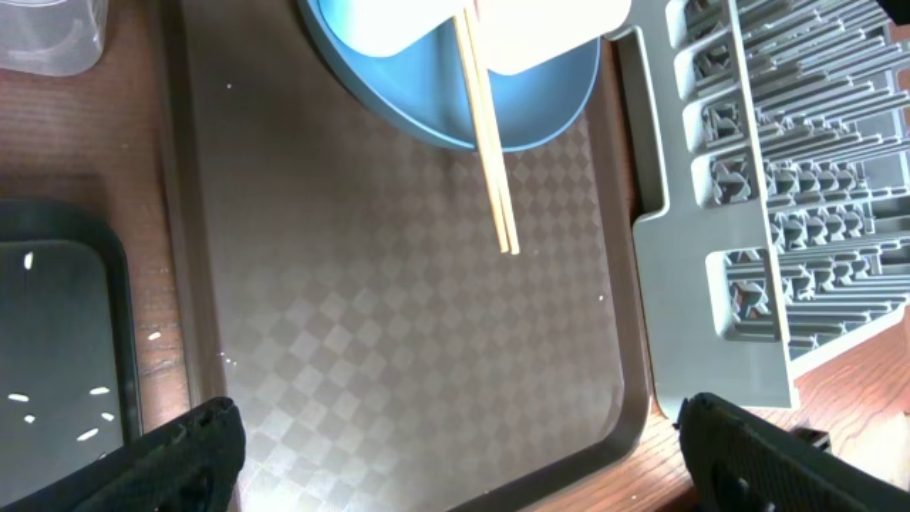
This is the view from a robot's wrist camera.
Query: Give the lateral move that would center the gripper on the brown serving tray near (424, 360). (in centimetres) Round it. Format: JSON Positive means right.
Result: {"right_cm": -2}
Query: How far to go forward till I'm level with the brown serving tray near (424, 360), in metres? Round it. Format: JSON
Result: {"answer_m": 0.15}
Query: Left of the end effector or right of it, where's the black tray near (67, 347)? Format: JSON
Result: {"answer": "left"}
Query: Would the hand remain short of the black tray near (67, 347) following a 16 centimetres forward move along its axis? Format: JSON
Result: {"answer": false}
